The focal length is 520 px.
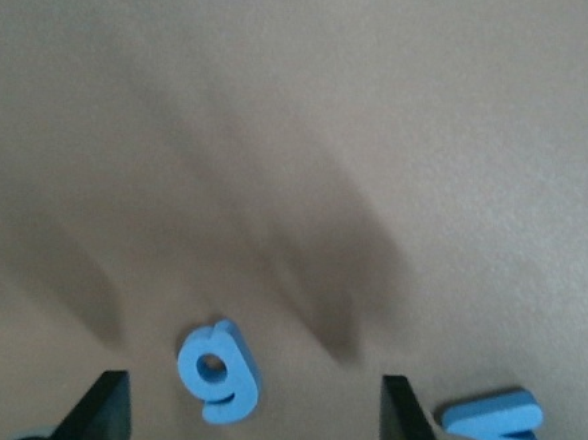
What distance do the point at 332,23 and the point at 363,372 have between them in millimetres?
113

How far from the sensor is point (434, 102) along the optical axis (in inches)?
6.04

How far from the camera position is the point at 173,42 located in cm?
15.5

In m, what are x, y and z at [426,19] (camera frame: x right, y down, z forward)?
(0.038, -0.058, 0.148)

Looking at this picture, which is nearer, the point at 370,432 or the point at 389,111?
the point at 389,111

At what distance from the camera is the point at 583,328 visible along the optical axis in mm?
167

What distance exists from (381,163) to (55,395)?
0.143 meters

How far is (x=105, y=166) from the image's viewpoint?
0.544 ft

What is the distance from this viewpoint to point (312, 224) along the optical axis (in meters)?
0.165

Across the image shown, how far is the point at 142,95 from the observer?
15.9 cm

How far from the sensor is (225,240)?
16.9cm

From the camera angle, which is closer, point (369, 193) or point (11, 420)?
point (369, 193)

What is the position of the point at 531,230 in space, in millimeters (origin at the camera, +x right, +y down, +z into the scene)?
(73, 3, 161)

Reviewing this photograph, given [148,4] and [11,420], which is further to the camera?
[11,420]

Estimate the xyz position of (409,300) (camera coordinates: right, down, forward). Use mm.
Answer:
(37, 26, 169)

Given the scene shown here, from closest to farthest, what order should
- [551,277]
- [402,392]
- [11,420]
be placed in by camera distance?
[402,392] < [551,277] < [11,420]

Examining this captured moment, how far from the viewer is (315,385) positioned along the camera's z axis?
18.0cm

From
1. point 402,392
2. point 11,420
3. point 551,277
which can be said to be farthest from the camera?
point 11,420

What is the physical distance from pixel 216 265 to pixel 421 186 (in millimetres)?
70

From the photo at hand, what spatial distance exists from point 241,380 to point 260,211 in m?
0.057

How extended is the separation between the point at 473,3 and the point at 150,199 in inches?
4.48

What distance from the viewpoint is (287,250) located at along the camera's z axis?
168mm
